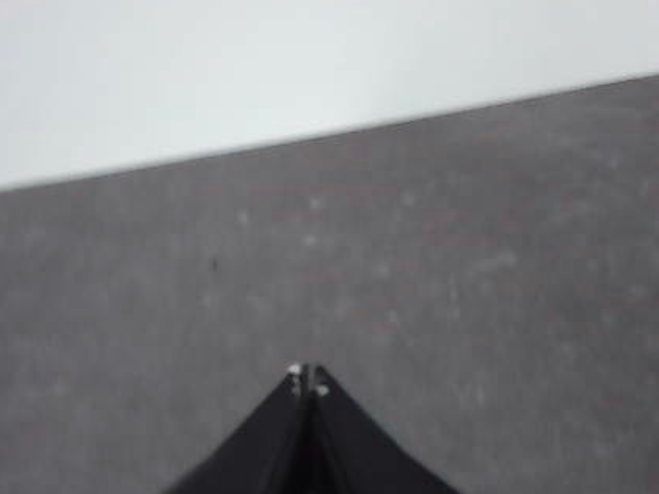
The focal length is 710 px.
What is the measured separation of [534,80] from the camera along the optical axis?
0.83m

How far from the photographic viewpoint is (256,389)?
15.64 inches

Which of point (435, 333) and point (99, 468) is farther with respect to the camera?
point (435, 333)

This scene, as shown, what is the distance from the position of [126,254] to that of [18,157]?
251mm

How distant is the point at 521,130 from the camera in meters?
0.74

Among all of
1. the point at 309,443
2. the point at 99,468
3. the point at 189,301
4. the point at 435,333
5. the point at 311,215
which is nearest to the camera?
the point at 309,443

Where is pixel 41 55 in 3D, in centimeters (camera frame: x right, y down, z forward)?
(-28.5, -19.0, 70.1)

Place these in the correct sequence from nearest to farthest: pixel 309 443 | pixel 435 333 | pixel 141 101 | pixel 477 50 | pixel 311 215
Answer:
1. pixel 309 443
2. pixel 435 333
3. pixel 311 215
4. pixel 141 101
5. pixel 477 50

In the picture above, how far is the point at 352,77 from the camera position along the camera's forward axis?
2.556ft

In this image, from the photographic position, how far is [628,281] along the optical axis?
0.46 metres

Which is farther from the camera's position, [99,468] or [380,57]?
[380,57]

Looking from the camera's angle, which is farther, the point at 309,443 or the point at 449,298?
the point at 449,298

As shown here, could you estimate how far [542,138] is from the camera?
71.1cm

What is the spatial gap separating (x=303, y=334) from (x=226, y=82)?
15.56 inches

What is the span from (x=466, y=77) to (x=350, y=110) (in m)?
0.14

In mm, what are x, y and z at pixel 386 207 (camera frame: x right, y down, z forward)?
(48, -33, 602)

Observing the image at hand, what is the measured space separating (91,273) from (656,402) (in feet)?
1.31

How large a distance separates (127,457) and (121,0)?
1.626 ft

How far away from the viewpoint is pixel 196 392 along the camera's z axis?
15.79 inches

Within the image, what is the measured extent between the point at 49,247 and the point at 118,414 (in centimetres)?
26.5

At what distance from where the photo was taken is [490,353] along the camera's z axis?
1.329 ft

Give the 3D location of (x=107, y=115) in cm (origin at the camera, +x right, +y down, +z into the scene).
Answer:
(-23.1, -13.8, 73.8)

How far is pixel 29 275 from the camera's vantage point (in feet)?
1.83
